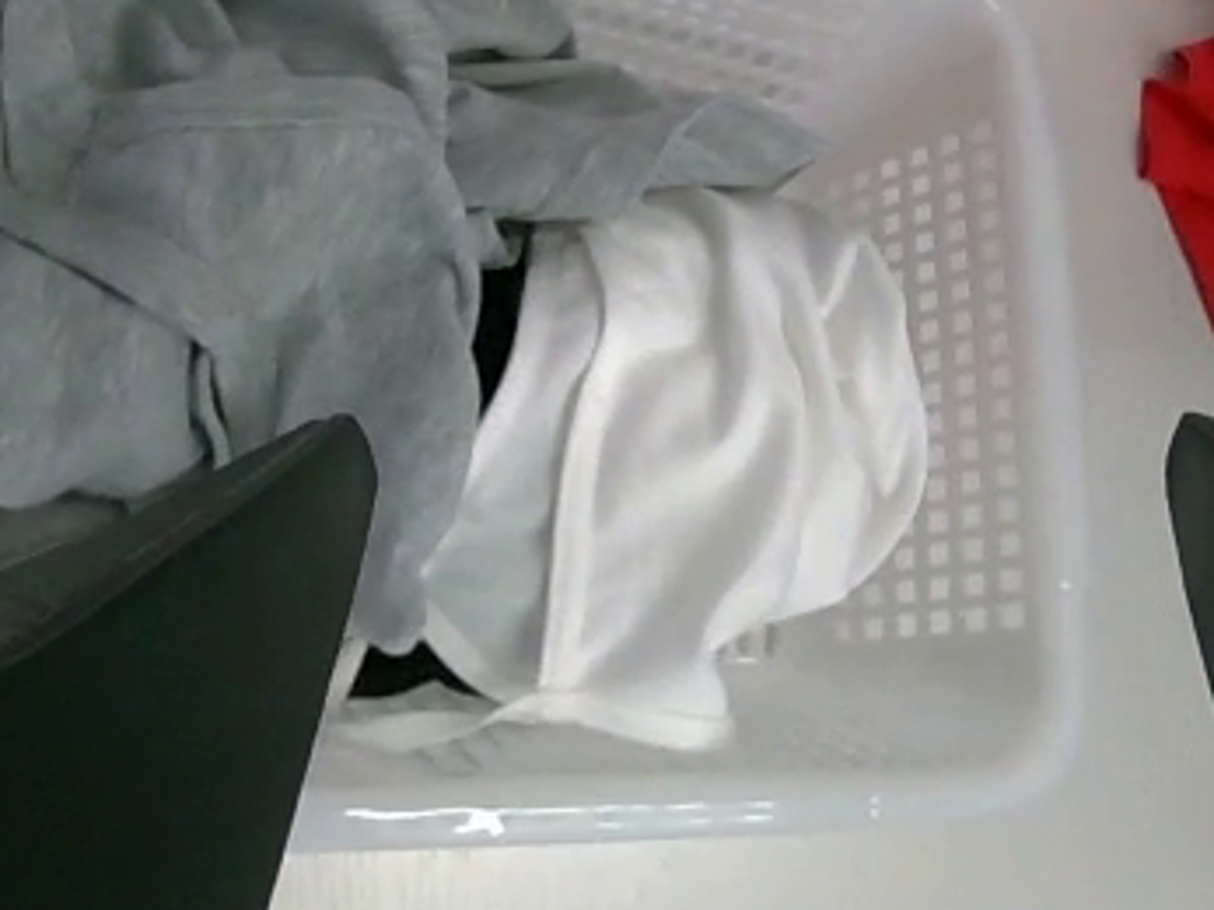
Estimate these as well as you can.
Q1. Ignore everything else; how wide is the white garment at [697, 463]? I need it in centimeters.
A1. 11.3

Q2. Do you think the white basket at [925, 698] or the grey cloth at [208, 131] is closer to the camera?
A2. grey cloth

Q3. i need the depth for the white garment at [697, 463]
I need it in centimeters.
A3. 34.2

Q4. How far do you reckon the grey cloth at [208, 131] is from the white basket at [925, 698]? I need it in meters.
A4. 0.255

